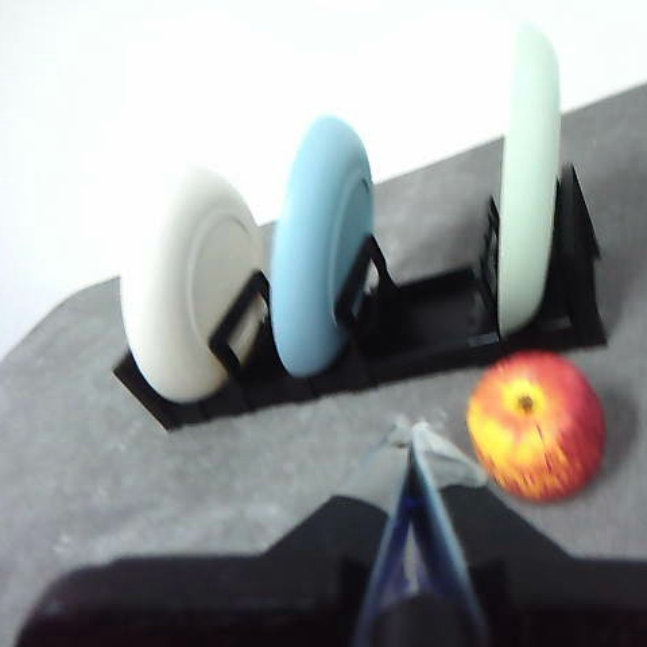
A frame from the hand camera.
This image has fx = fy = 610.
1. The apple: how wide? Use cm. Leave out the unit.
6.9
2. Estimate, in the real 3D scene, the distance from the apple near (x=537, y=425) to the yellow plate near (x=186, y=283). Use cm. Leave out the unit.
29.9
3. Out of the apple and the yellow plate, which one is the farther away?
yellow plate
